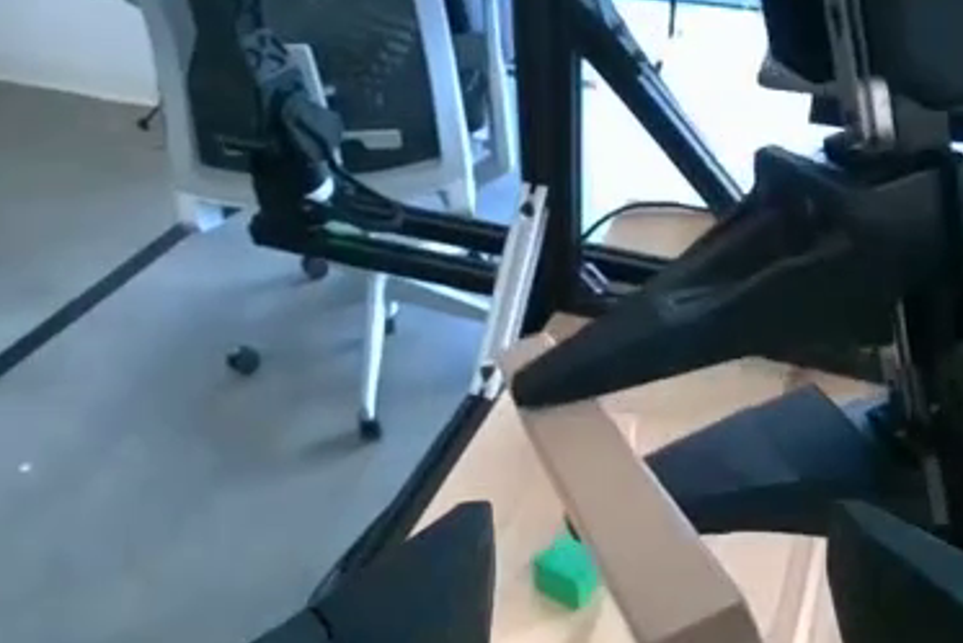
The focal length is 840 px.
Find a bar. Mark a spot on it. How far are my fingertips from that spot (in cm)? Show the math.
Where the fingertips would meet: at (671, 534), depth ≈ 10.9 cm
Bar: at (693, 636), depth ≈ 12.0 cm
Ahead = object depth − fingertip depth = 12.0 − 10.9 = 1.1 cm
Right of the fingertips ≈ 0.4 cm
Down from the fingertips ≈ 1.7 cm
Total distance = √(ahead² + right² + down²) = √(1.1² + 0.4² + 1.7²) = 2.1 cm
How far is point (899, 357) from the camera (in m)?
0.167
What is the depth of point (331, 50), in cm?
134.4
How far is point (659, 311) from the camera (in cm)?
16.7
